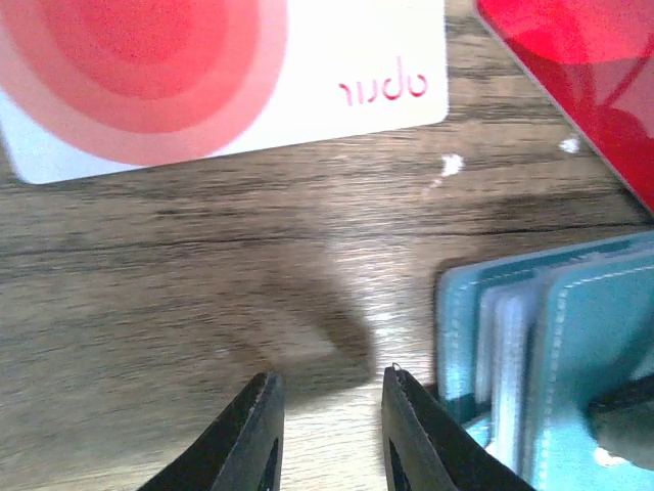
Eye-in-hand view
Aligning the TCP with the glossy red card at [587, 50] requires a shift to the right.
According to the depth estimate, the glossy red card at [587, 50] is 9.3cm from the camera.
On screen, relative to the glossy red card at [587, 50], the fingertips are lower.
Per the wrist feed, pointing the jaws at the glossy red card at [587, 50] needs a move up.
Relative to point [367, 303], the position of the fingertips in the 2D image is lower.
